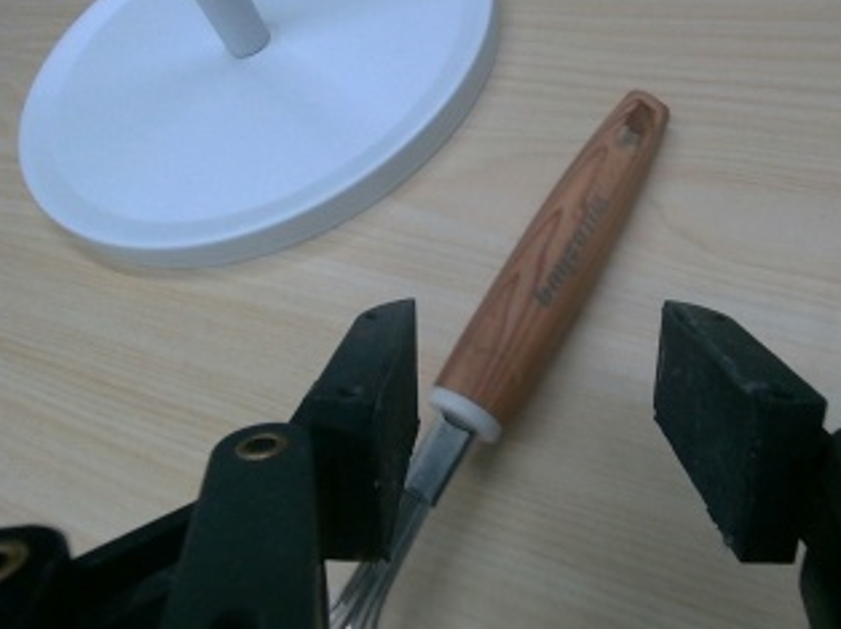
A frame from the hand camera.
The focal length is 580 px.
Is the handle seen at column 531, row 303's width bigger than 0.4 in? Write 1 for yes and 0 for no. 1
